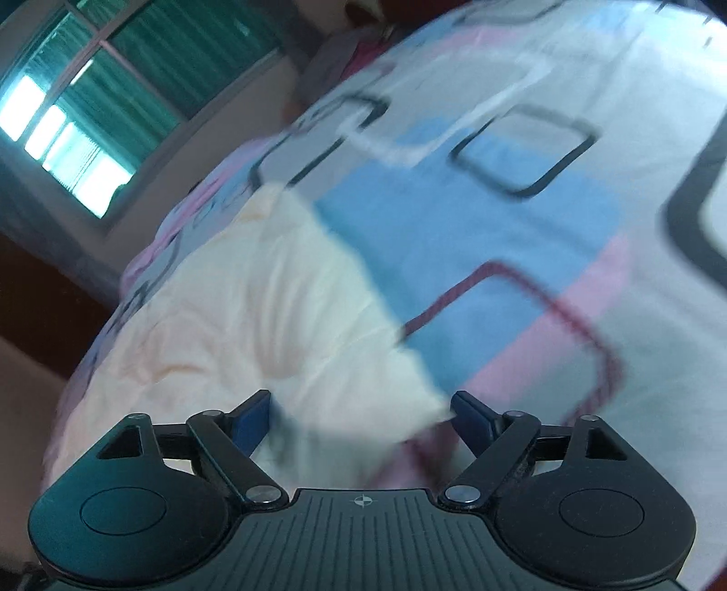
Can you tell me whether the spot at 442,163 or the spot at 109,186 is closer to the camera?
The spot at 442,163.

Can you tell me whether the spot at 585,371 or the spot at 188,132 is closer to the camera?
The spot at 585,371.

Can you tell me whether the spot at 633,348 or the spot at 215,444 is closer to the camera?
The spot at 215,444.

